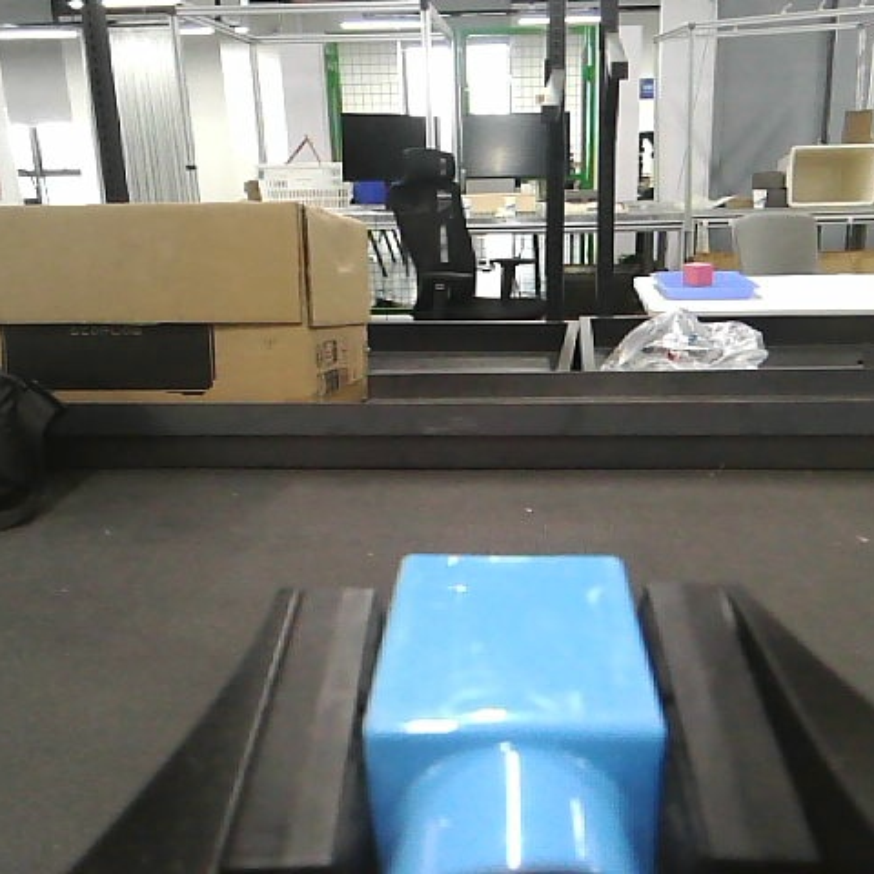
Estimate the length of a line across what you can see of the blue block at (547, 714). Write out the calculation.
Physical size ≈ 2.7 cm
Edge pixels: (366, 714), (661, 714)
Apparent size = 661 − 366 = 295 px
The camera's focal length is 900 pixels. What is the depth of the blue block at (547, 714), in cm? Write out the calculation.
Depth = focal length × physical size ÷ apparent size = 900 × 2.7 ÷ 295 = 8.2 cm
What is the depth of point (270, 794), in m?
0.076
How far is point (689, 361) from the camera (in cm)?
158.6
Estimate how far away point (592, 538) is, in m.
0.796
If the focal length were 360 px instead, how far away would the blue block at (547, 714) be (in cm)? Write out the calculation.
Depth = focal length × physical size ÷ apparent size = 360 × 2.7 ÷ 295 = 3.3 cm
